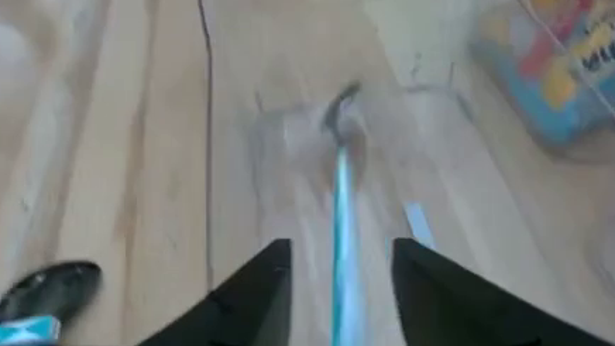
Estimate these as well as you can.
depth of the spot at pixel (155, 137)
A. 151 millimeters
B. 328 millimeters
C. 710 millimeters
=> B
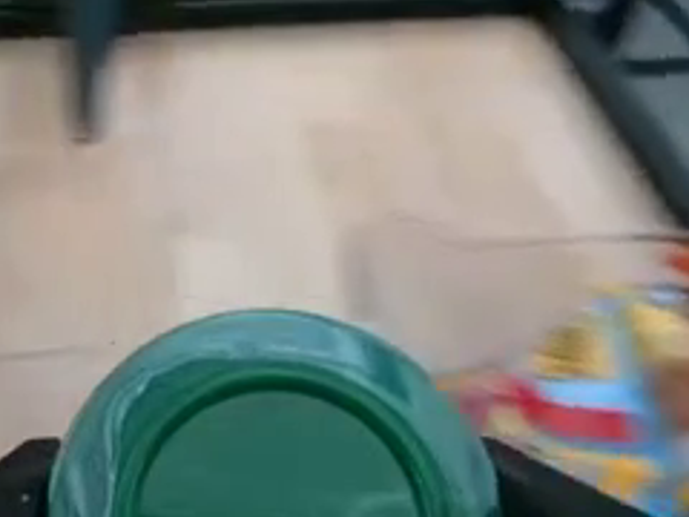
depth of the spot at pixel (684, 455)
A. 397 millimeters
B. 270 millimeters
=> A
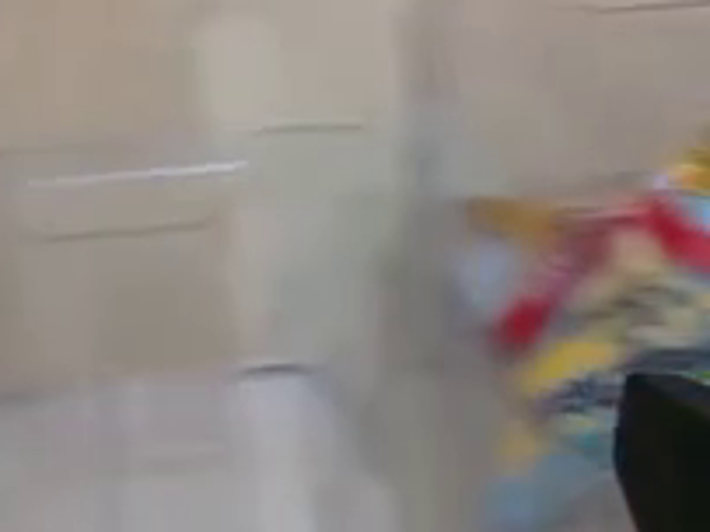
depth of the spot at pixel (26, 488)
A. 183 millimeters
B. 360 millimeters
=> B
